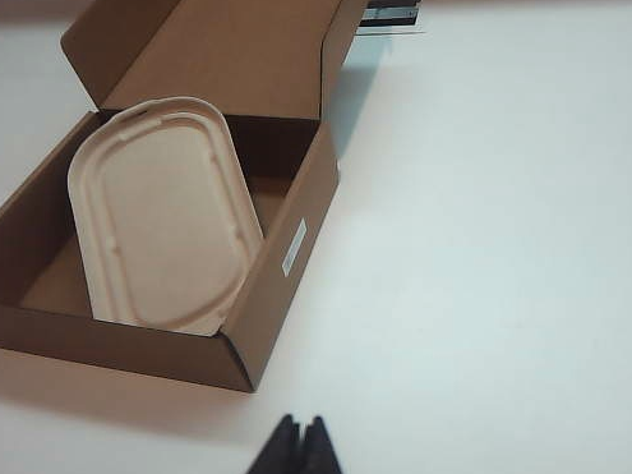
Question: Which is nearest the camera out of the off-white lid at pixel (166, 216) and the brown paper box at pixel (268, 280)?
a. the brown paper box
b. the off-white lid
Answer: a.

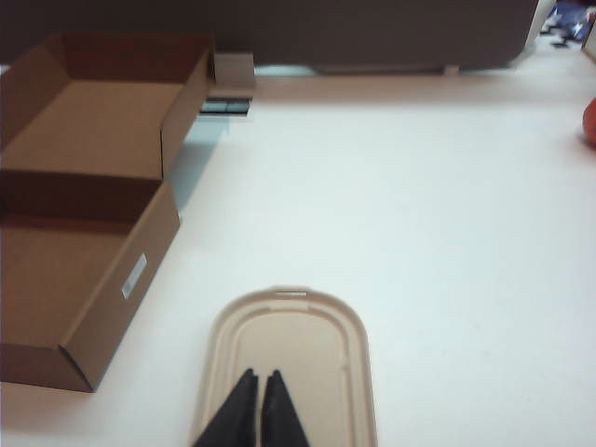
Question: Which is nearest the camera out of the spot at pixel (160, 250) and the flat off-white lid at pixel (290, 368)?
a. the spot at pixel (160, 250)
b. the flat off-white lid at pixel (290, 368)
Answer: b.

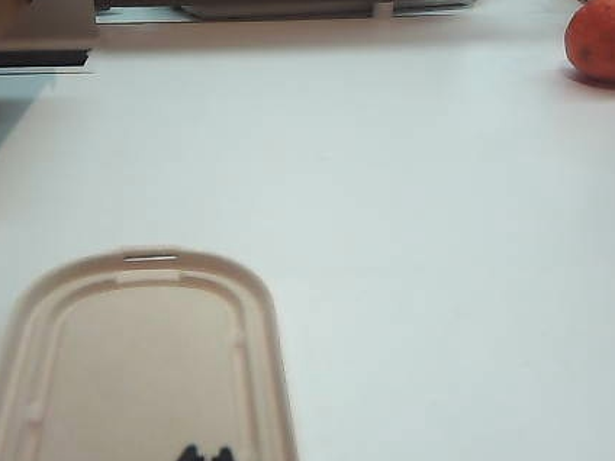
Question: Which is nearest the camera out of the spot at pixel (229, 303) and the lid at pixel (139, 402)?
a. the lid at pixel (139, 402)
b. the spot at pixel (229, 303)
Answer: a.

